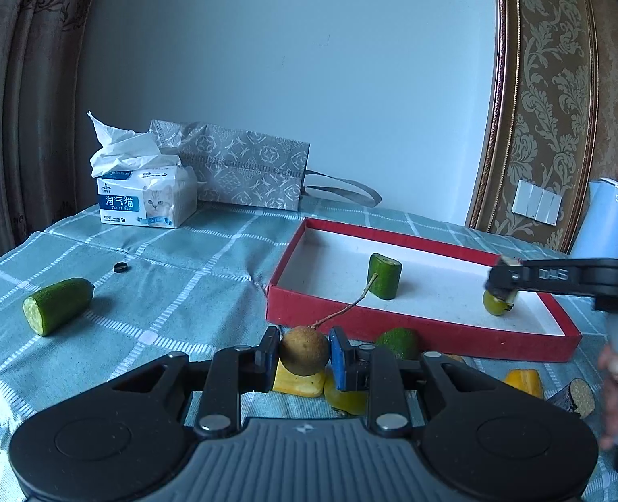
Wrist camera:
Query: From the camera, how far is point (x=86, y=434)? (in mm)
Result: 42 millimeters
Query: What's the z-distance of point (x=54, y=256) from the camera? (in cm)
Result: 26.5 centimeters
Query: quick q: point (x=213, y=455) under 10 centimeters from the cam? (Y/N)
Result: Y
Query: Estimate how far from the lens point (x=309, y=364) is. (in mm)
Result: 126 millimeters
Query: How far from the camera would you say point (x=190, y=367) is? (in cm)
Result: 8.8 centimeters
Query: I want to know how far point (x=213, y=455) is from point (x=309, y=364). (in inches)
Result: 3.2 inches
